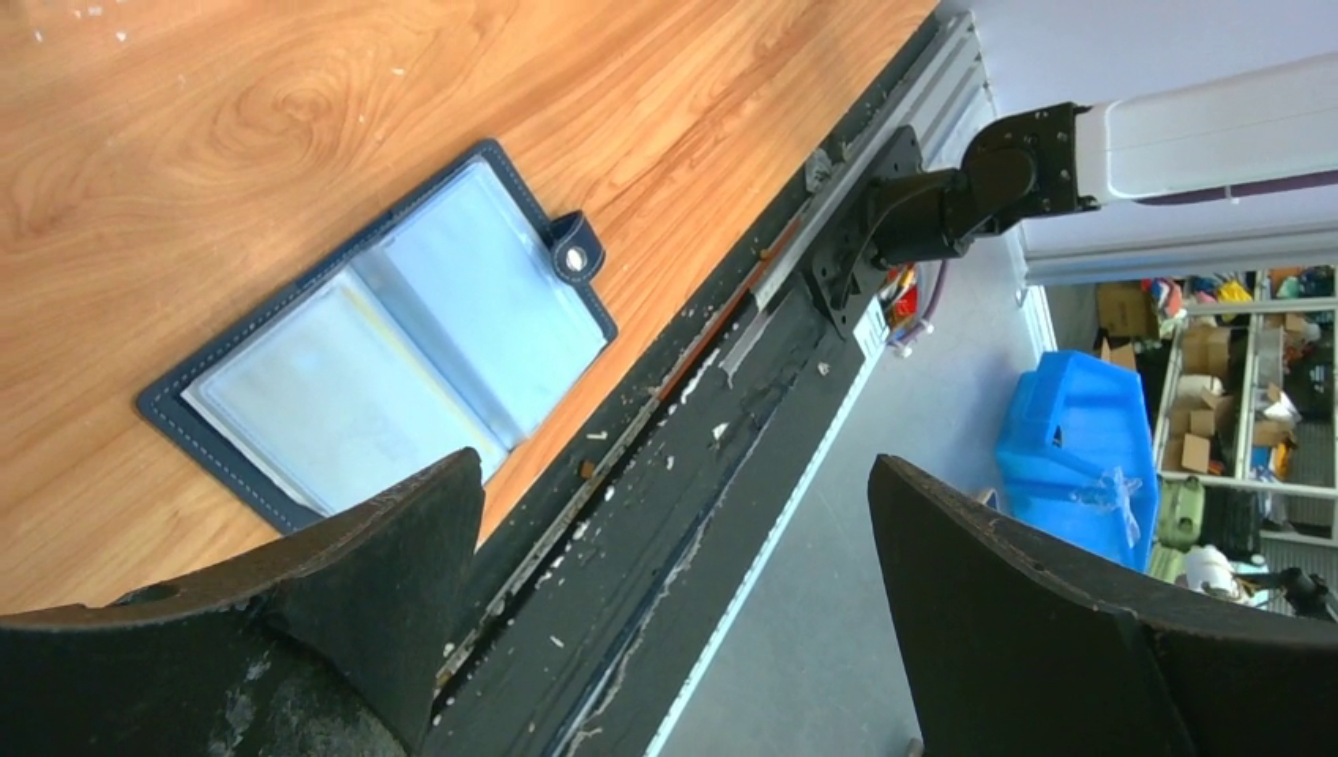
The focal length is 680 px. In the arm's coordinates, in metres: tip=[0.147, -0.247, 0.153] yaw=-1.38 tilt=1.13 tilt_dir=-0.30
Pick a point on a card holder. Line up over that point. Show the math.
Card holder: at (411, 358)
Spot straight below the gripper: (403, 440)
Gap right in the picture: about 0.001 m
Gap up in the picture: about 0.029 m
Picture right, in the arm's axes = (cos(yaw), sin(yaw)) = (cos(-1.38), sin(-1.38)) = (0.190, -0.982)
Picture up, in the arm's axes = (-sin(yaw), cos(yaw)) = (0.982, 0.190)
Move = gap right * picture right + gap up * picture up = 0.001 * (0.190, -0.982) + 0.029 * (0.982, 0.190) = (0.029, 0.005) m
Target = tip + move = (0.147, -0.247) + (0.029, 0.005) = (0.176, -0.242) m
Length of the move = sqrt(0.029^2 + 0.005^2) = 0.029 m
Lined up already (within 0.02 m)? 0.029 >= 0.02, so no
